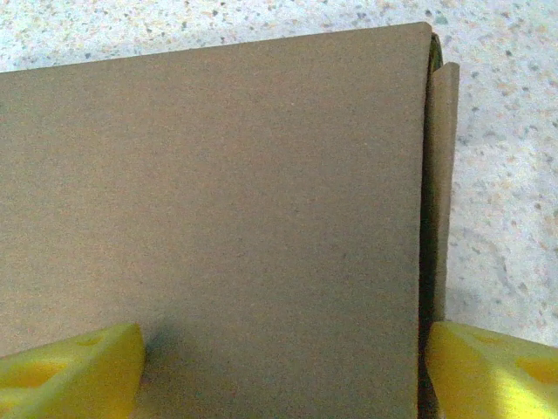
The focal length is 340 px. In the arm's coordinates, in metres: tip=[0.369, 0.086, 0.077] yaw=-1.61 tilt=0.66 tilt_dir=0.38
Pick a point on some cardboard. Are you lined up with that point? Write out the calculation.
Cardboard: at (220, 196)
Where the gripper would land if it went straight down: (285, 339)
Gap right in the picture: about -0.022 m
Gap up in the picture: about 0.041 m
Picture right, in the arm's axes = (cos(yaw), sin(yaw)) = (cos(-1.61), sin(-1.61)) = (-0.039, -0.999)
Picture up, in the arm's axes = (-sin(yaw), cos(yaw)) = (0.999, -0.039)
Move = gap right * picture right + gap up * picture up = -0.022 * (-0.039, -0.999) + 0.041 * (0.999, -0.039) = (0.042, 0.020) m
Goal = tip + move = (0.369, 0.086) + (0.042, 0.020) = (0.411, 0.106) m
Length of the move = sqrt(0.042^2 + 0.020^2) = 0.047 m
Lined up (within 0.02 m)? 0.047 >= 0.02, so no
